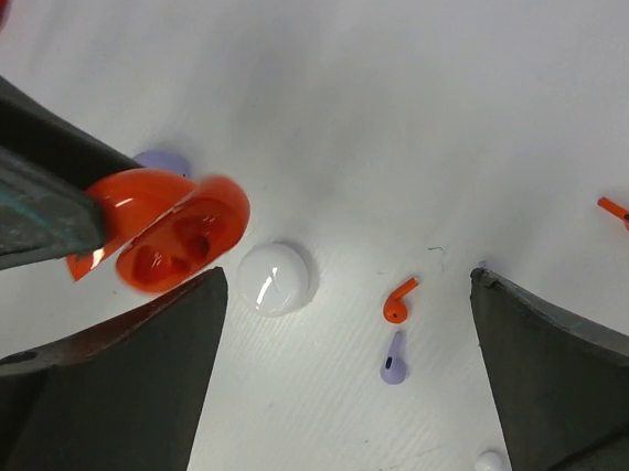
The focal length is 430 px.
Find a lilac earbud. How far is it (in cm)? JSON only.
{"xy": [393, 371], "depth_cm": 27.0}
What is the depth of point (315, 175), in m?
0.29
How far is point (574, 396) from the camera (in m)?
0.08
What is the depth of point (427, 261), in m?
0.28
